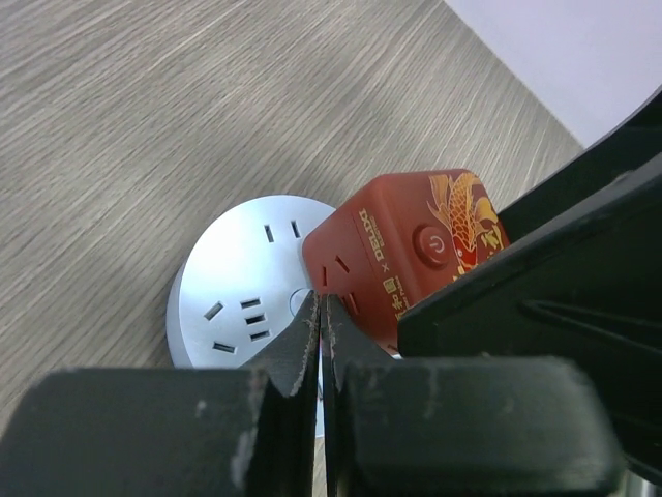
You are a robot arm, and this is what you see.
[request] Is the spot at (210, 30) farther from the camera than the spot at (177, 321)? Answer yes or no.
[reply] Yes
[request] How far is the spot at (213, 329) from where the picture was taken? (in millimetres)
[reply] 145 millimeters
[request] Report the depth value at the spot at (513, 234). (in millimetres)
[reply] 163 millimeters
[request] What is the true 3D distance from the spot at (612, 194) to the spot at (4, 249)? (in millimetres)
[reply] 190 millimeters
